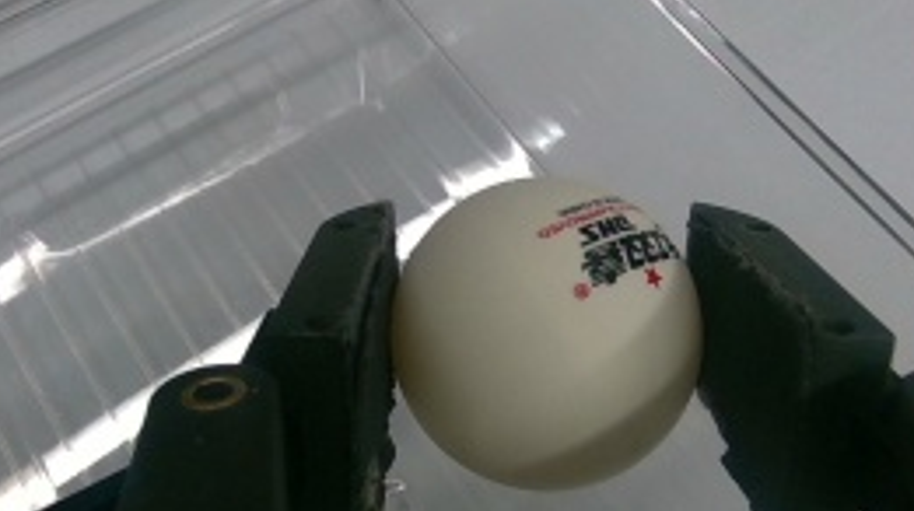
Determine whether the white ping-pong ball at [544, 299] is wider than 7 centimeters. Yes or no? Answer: No
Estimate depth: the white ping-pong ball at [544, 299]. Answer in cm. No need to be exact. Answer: Relative to the camera, the white ping-pong ball at [544, 299] sits at a depth of 7 centimeters.
